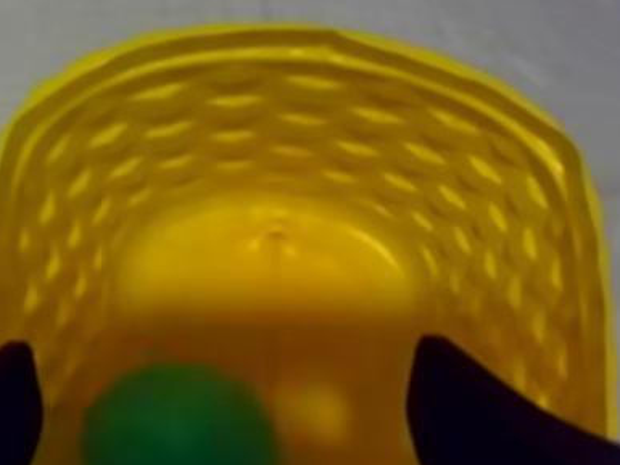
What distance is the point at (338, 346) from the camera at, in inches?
9.9
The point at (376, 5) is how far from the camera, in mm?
330
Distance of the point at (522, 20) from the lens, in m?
0.350
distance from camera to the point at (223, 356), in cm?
24.1
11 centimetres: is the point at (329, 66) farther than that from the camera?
yes
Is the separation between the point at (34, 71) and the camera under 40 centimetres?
yes
